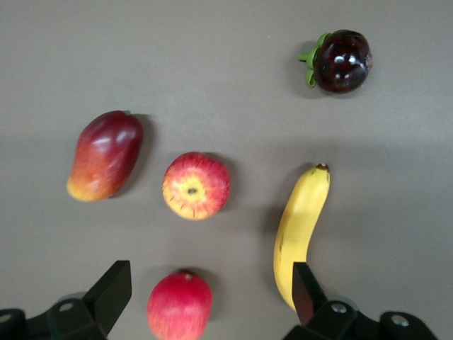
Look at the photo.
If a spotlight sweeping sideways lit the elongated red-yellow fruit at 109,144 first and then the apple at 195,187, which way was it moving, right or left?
Right.
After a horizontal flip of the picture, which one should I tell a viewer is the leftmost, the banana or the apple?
The banana.
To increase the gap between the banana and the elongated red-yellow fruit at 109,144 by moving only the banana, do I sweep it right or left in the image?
Right.
